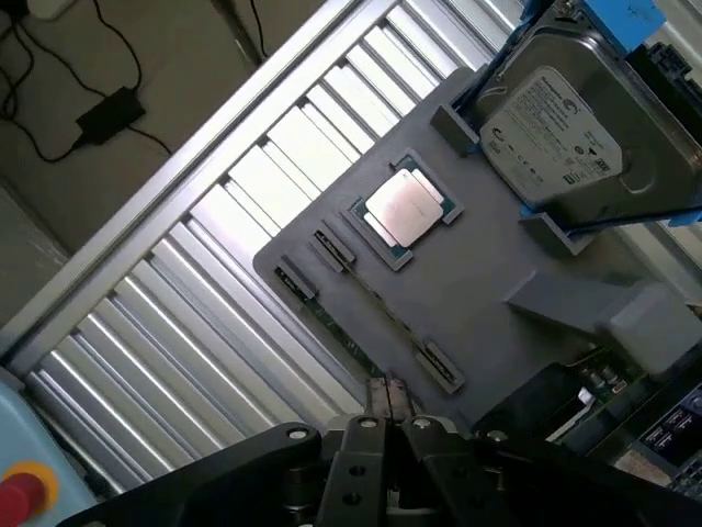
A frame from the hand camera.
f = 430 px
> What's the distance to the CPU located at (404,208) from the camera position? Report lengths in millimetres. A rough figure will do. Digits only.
289
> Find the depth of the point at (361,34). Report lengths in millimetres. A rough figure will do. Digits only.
306
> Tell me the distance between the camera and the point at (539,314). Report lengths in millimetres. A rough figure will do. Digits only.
251
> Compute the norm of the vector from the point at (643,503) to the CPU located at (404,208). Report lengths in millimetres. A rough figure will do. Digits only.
229
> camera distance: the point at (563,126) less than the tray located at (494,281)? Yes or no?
Yes
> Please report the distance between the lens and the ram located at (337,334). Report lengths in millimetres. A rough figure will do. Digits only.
308
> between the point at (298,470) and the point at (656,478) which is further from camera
point at (656,478)
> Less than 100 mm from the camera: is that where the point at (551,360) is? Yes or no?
No
